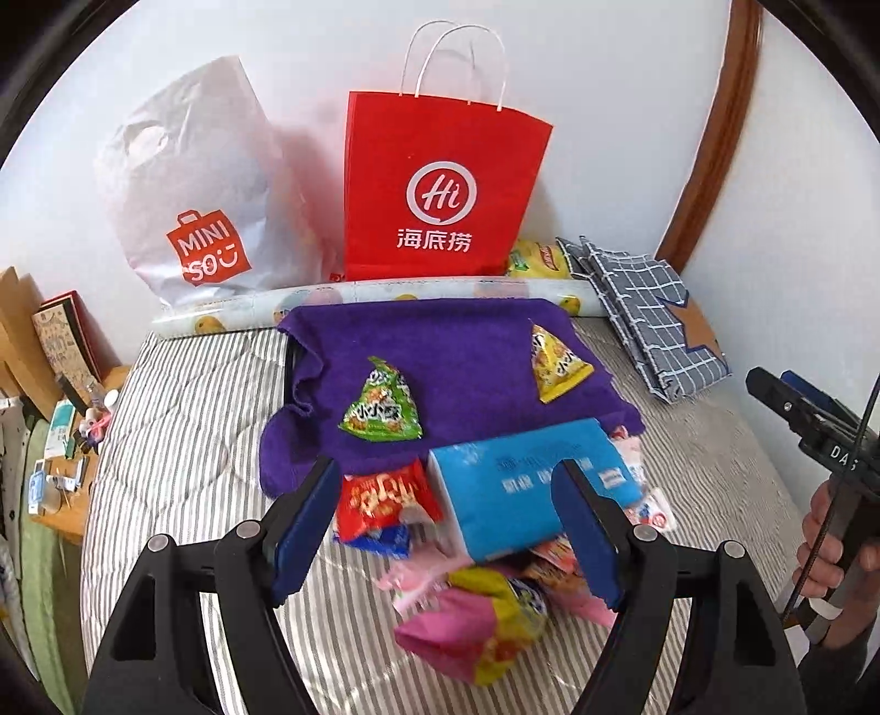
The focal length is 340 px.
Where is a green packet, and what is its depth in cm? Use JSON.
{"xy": [383, 416], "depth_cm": 28.0}
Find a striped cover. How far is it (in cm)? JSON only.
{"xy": [179, 460], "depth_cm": 23.2}
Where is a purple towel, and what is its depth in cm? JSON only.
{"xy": [462, 356], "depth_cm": 38.7}
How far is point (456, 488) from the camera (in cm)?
21.3
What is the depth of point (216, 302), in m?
0.33
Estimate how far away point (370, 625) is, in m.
0.18
